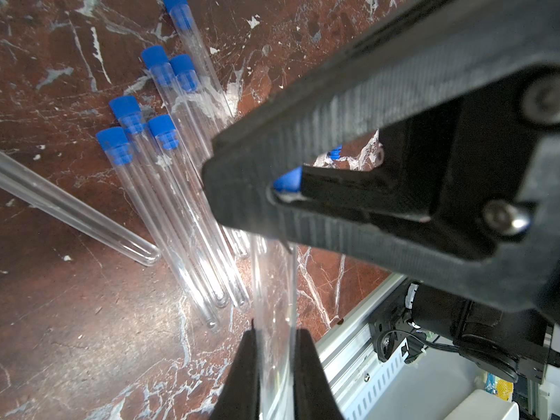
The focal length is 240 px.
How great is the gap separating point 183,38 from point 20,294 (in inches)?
7.36

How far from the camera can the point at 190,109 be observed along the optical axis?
18.0cm

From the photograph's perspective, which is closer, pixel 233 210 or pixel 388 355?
pixel 233 210

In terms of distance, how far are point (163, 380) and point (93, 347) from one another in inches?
2.22

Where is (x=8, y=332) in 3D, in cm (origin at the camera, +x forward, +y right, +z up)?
(13.3, -15.5, -6.5)

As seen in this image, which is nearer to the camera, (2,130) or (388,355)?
(2,130)

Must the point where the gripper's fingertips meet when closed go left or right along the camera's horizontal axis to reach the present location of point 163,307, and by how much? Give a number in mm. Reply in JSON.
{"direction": "left", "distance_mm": 87}

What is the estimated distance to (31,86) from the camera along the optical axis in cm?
13.4

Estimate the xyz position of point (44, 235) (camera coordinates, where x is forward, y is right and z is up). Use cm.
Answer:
(14.0, -14.1, -1.4)

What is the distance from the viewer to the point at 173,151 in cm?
17.5

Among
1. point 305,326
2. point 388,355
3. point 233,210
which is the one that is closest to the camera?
point 233,210

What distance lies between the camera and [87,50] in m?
0.147

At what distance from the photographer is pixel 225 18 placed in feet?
0.643

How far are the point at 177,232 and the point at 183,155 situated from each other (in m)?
0.055

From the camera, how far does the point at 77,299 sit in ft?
0.490

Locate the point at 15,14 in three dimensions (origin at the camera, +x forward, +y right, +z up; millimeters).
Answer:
(129, -148, 102)

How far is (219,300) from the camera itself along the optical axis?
0.200 metres

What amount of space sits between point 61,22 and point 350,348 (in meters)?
0.385

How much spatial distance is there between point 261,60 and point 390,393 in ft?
1.462

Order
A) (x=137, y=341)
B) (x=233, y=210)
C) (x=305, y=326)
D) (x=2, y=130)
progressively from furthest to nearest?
(x=305, y=326)
(x=137, y=341)
(x=2, y=130)
(x=233, y=210)

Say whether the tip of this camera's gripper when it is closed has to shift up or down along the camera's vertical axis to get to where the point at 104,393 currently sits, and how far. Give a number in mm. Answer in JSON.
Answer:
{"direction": "down", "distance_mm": 67}

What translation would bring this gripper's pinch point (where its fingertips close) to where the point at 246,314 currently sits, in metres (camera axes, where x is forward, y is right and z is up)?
(0.121, -0.030, -0.040)

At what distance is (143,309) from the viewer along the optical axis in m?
0.170

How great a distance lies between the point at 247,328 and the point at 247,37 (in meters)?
0.246

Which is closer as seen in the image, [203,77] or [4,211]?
[4,211]

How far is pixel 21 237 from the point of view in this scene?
0.134 meters

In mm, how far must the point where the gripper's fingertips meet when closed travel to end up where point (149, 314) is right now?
124
